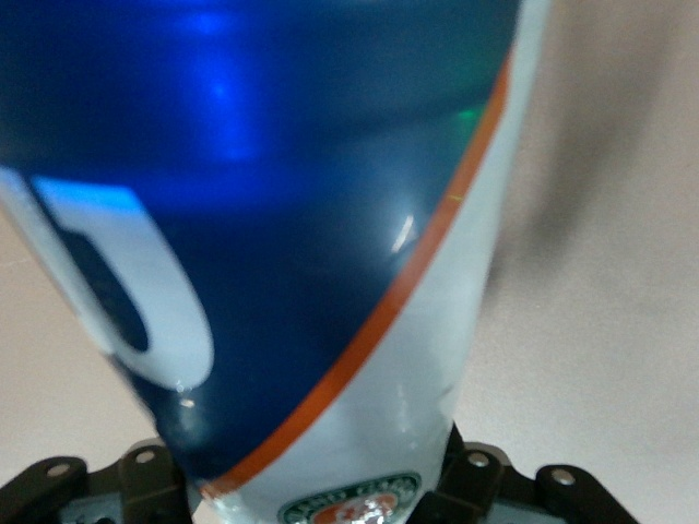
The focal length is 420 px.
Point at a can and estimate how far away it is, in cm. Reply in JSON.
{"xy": [256, 188], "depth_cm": 6.9}
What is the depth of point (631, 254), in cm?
13.0
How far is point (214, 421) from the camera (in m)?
0.08
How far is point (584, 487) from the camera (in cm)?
9.7
